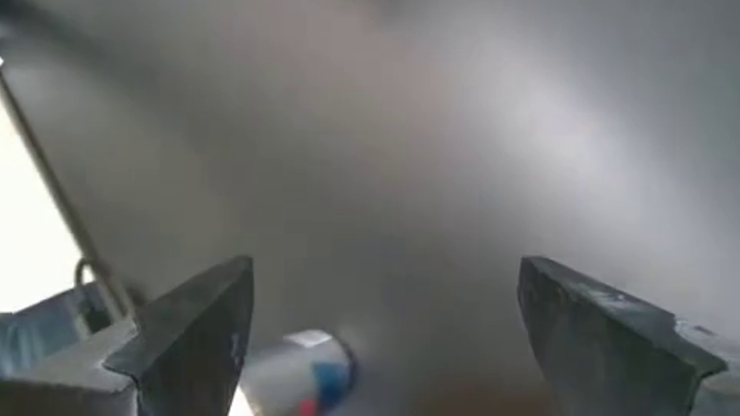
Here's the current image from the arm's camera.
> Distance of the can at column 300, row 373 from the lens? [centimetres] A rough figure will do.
26 cm.
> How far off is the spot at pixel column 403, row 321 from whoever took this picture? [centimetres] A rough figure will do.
31 cm.
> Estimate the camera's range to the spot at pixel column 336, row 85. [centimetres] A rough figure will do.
34 cm.
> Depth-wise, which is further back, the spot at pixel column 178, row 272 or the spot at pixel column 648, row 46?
The spot at pixel column 178, row 272.
